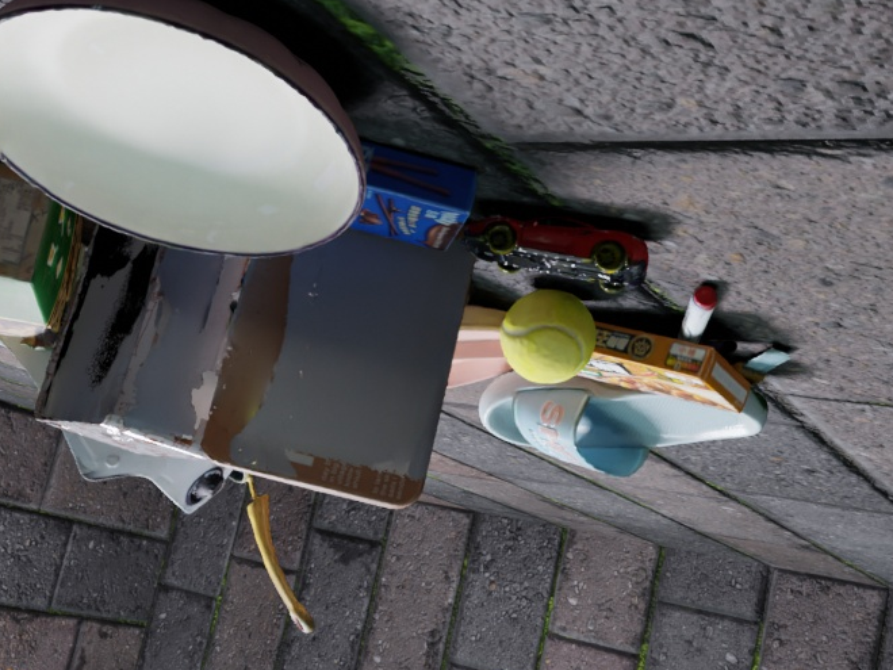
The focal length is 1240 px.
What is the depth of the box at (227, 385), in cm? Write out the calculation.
Edges: (71, 302), (446, 385)
Physical size ≈ 23.3 cm
Apparent size = √((446 - 71)² + (385 - 302)²) = 384 px
Depth = focal length · physical size / apparent size = 1240 · 23.3 / 384 = 75.2 cm
